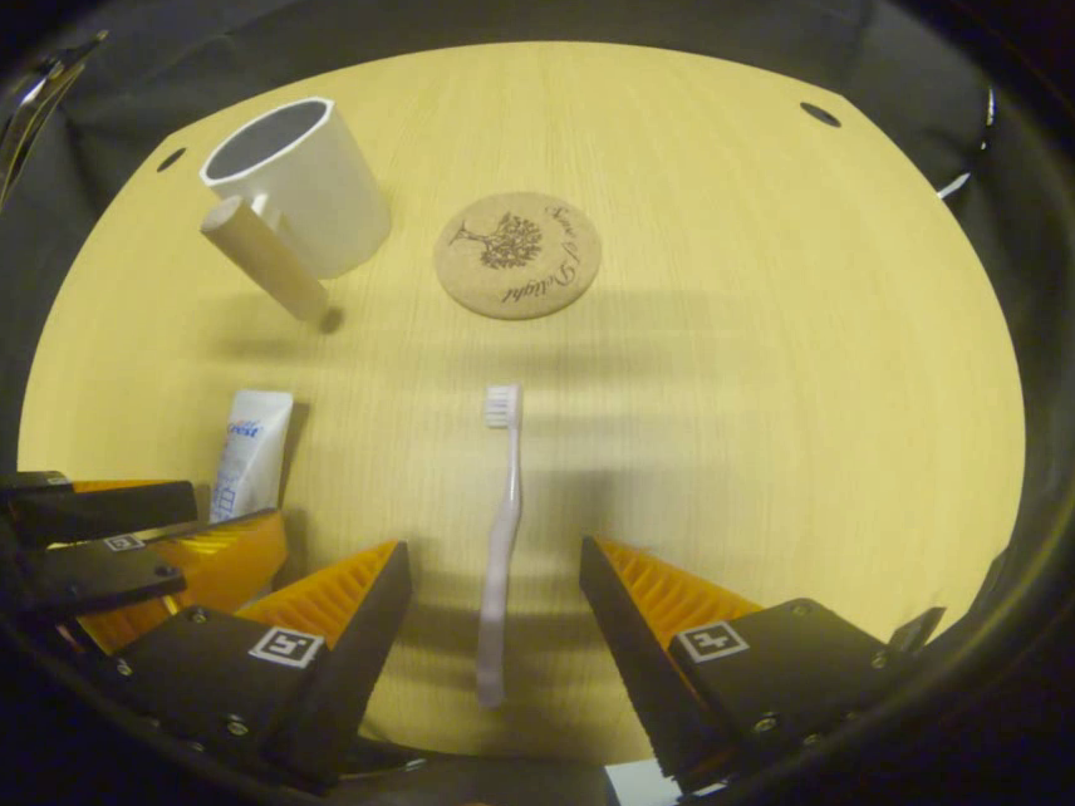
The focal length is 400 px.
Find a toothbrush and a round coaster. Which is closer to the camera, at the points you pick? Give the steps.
Toothbrush: at (501, 408), depth ~ 16.0 cm
Round coaster: at (518, 242), depth ~ 18.4 cm
Comparison: 16.0 < 18.4
Answer: toothbrush
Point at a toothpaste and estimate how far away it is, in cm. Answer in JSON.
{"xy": [261, 408], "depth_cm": 15.2}
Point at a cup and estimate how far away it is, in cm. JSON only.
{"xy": [289, 167], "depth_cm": 12.2}
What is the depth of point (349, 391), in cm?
17.2
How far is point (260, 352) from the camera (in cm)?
18.5
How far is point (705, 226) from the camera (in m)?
0.186
